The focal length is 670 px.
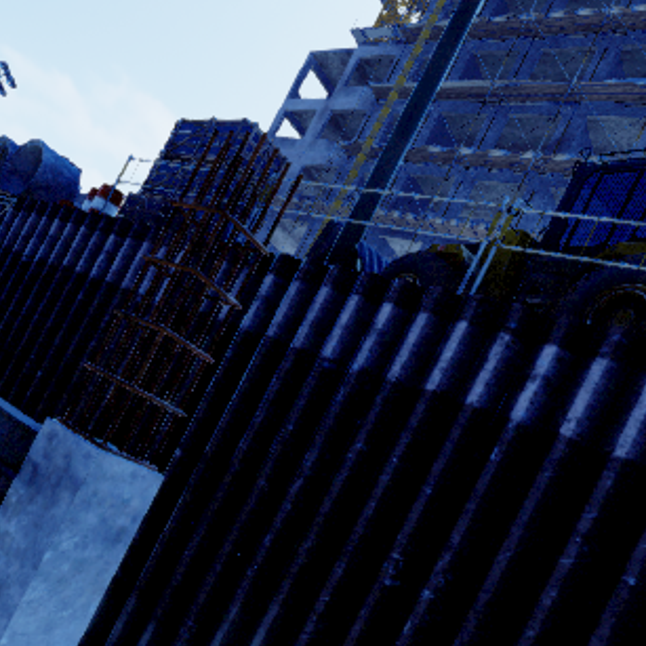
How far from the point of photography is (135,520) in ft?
13.4

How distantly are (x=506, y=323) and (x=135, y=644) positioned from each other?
6172mm

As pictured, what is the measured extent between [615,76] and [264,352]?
3690 centimetres

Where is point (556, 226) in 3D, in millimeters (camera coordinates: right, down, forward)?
(3785, -1518, 12557)

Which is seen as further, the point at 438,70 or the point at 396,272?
the point at 396,272

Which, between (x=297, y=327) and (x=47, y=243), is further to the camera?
(x=47, y=243)

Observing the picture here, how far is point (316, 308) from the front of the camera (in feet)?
30.3

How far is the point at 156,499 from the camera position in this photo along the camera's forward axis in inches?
356

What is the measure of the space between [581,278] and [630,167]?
2.79 metres

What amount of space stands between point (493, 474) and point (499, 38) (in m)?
39.9

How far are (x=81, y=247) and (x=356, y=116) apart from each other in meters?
37.4

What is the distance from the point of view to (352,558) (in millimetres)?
7447

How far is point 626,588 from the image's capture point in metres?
6.22

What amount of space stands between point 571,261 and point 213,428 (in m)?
6.02

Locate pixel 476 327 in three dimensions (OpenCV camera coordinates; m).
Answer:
(1.66, 0.11, 8.13)

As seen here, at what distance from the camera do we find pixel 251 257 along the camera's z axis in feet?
33.6

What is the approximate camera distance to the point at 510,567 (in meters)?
6.73

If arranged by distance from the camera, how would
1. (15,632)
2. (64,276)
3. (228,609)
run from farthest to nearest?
1. (64,276)
2. (228,609)
3. (15,632)

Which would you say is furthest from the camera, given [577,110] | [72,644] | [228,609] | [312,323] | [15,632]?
[577,110]

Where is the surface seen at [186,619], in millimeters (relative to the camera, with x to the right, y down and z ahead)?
(-1734, 3776, 7987)

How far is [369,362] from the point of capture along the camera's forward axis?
8.53 m

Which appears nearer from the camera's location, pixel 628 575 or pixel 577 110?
pixel 628 575

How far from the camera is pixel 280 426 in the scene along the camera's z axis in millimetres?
8819
